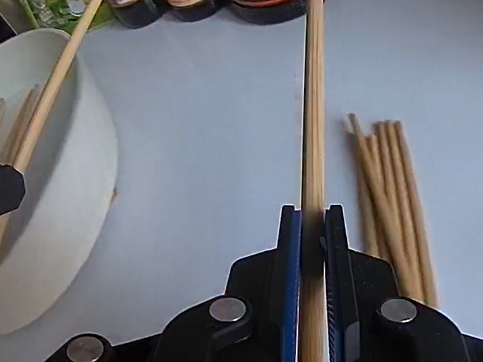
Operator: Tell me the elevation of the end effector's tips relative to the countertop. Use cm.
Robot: I'd estimate 12.5 cm.
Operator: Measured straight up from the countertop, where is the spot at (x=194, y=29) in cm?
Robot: It's 0.0 cm up.
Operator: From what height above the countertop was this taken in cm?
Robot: It's 24.6 cm up.
